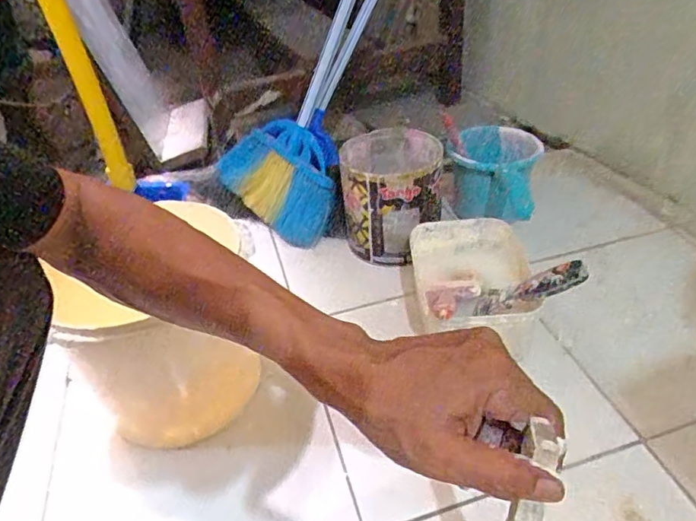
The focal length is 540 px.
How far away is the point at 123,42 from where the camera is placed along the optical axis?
1.057 metres

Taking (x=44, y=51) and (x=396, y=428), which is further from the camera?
(x=44, y=51)

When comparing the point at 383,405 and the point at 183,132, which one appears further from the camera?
the point at 183,132

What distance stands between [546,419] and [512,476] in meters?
0.034

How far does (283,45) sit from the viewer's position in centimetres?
101.6

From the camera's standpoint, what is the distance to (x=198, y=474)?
545 millimetres

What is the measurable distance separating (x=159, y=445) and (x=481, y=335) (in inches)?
16.47

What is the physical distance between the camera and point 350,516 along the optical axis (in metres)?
0.505

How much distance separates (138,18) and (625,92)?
1.006m

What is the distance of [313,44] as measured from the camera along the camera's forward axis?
37.59 inches

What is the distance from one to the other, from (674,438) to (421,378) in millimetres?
397

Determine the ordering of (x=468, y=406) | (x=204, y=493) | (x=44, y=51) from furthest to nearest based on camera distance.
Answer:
(x=44, y=51), (x=204, y=493), (x=468, y=406)

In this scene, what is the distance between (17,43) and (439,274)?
0.947 metres

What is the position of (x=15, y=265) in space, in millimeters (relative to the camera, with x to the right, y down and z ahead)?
(-198, 3, 321)

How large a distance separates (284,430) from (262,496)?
0.072m

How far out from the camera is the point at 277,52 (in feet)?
3.397

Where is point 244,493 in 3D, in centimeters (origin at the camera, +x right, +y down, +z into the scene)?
(-10.0, 22.7, 52.5)

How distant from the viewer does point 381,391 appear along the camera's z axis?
280 mm

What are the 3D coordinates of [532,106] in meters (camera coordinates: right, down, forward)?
(0.354, -0.297, 1.020)

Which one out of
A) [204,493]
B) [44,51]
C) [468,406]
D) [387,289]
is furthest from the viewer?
[44,51]

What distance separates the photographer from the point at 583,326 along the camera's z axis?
27.12 inches

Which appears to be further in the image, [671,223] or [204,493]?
[671,223]

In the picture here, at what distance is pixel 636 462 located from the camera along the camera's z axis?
514 millimetres
